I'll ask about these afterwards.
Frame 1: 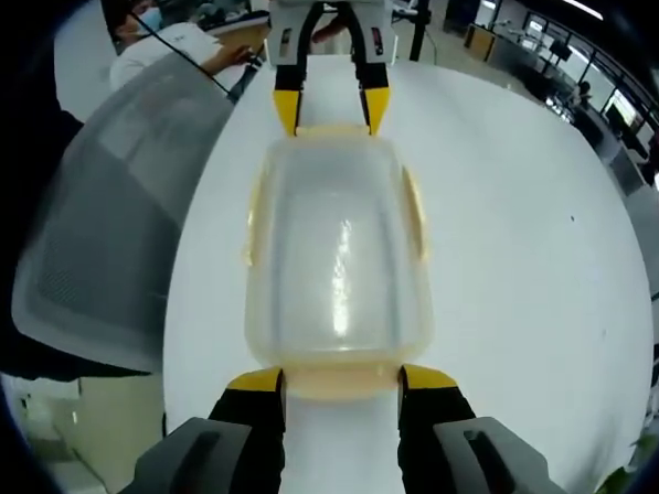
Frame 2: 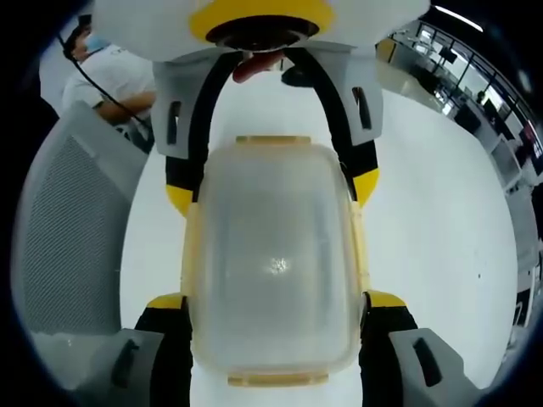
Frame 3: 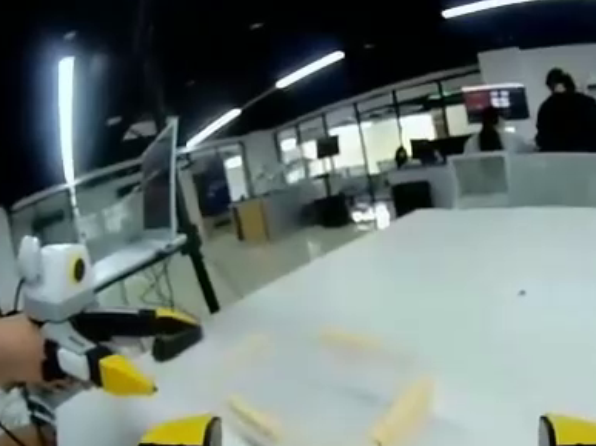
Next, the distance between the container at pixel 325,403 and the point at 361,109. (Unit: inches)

Straight line: 214.3 inches.

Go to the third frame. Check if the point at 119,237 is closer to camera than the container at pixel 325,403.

Nope.

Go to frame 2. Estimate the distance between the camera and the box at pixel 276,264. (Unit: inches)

6.4 inches.

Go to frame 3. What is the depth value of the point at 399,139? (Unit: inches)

It's about 197.4 inches away.

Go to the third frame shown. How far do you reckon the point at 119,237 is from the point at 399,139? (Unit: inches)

About 187.7 inches.

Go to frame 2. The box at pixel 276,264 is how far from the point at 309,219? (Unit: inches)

Approximately 2.2 inches.

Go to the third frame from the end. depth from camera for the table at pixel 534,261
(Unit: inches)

The depth is 8.1 inches.

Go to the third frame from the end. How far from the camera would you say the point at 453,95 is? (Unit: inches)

That's 14.4 inches.

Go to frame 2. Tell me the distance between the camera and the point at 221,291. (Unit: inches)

6.0 inches or so.

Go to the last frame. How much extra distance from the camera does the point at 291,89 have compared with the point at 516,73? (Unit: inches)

Close to 58.3 inches.

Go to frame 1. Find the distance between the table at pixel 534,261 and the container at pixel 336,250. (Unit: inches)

I get 9.8 inches.

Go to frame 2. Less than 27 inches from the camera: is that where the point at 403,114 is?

Yep.

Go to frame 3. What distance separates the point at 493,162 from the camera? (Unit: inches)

I'd estimate 68.3 inches.

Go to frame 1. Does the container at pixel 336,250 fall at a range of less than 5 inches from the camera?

Nope.

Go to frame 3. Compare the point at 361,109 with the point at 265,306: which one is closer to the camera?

The point at 265,306 sits closer.

